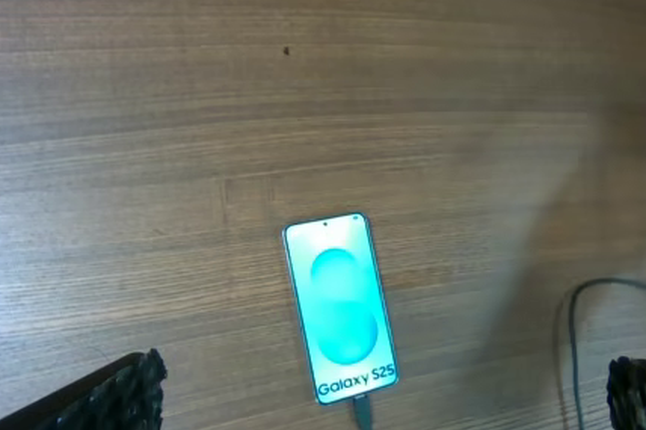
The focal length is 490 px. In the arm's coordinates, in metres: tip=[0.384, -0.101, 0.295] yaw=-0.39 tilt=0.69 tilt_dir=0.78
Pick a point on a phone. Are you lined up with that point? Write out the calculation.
Phone: at (331, 261)
Going straight down, the gripper lands at: (269, 313)
Gap right in the image ≈ 0.047 m
Gap up in the image ≈ 0.041 m
Image right, in the arm's axes = (cos(yaw), sin(yaw)) = (cos(-0.39), sin(-0.39)) = (0.925, -0.380)
Image up, in the arm's axes = (-sin(yaw), cos(yaw)) = (0.380, 0.925)
Move = gap right × image right + gap up × image up = 0.047 × (0.925, -0.380) + 0.041 × (0.380, 0.925) = (0.059, 0.020) m
Target = tip + move = (0.384, -0.101) + (0.059, 0.020) = (0.443, -0.081) m
Length of the move = √(0.059² + 0.020²) = 0.062 m
Lined up (within 0.02 m)? 0.062 ≥ 0.02, so no
